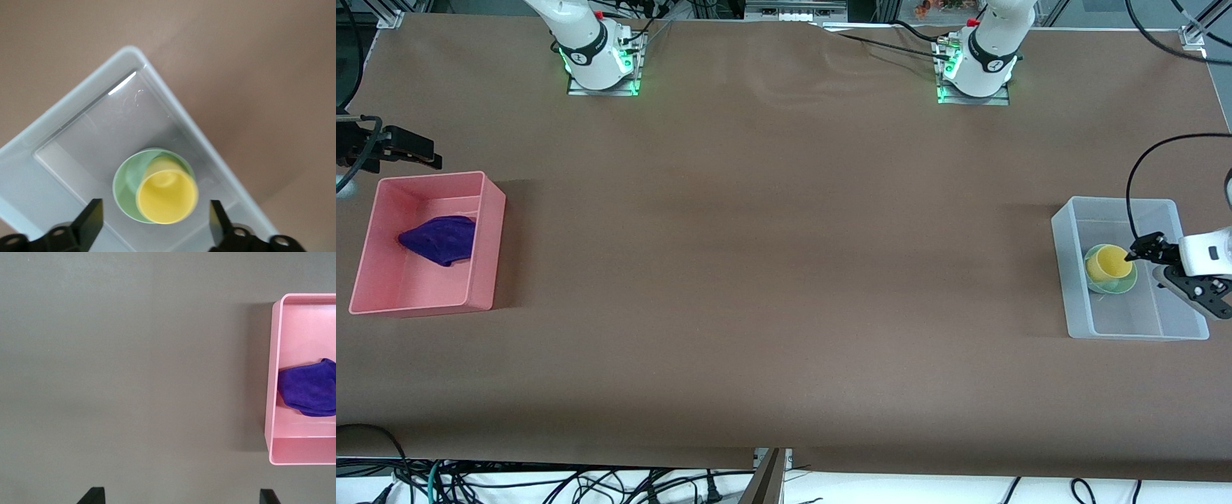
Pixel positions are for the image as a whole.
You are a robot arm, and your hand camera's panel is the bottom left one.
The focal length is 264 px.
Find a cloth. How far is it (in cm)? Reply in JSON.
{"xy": [323, 396], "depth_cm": 54.2}
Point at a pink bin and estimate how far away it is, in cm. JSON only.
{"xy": [275, 371], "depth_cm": 47.9}
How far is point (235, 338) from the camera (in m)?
0.55
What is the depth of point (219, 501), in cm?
68.2
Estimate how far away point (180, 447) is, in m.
0.63
